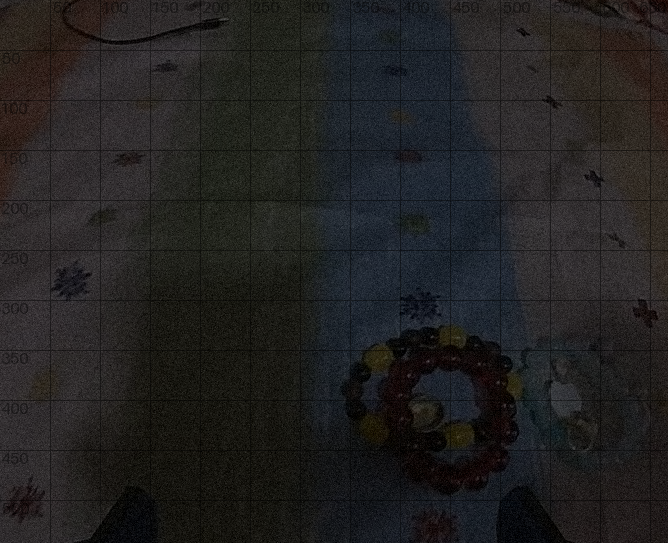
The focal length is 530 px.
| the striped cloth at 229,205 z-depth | 12 inches |
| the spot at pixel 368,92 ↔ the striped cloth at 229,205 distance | 6 inches |
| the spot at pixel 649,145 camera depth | 15 inches |
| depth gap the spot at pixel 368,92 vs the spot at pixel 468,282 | 4 inches |
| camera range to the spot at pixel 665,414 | 9 inches |
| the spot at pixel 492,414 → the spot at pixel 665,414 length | 4 inches |
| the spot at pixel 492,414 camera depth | 9 inches |
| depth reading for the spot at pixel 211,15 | 18 inches |
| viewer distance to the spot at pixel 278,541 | 8 inches |
